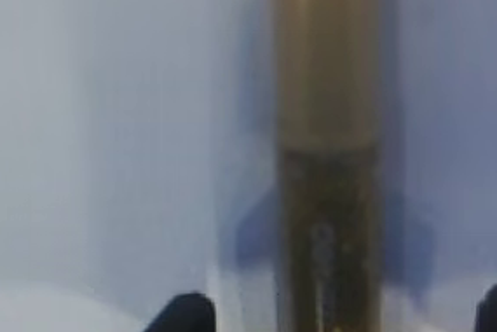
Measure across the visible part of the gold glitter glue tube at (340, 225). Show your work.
Physical span: about 1.3 cm
Edges: (281, 227), (379, 225)
Span in pixels = sqrt((379 - 281)^2 + (227 - 225)^2) = 98 px
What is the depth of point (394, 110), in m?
0.12
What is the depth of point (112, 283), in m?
0.13
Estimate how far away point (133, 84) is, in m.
0.12
